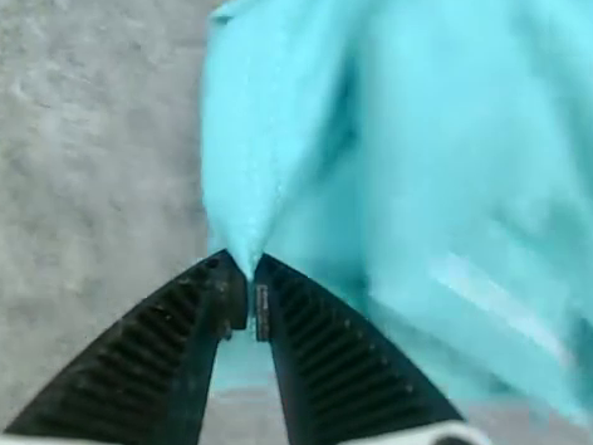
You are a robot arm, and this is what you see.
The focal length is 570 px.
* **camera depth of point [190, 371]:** 9.9 centimeters
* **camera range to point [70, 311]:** 16.3 centimeters
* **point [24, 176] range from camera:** 14.0 centimeters
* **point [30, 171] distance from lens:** 14.0 centimeters
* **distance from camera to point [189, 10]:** 12.1 centimeters
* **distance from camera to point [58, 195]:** 14.3 centimeters
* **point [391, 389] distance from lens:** 9.2 centimeters
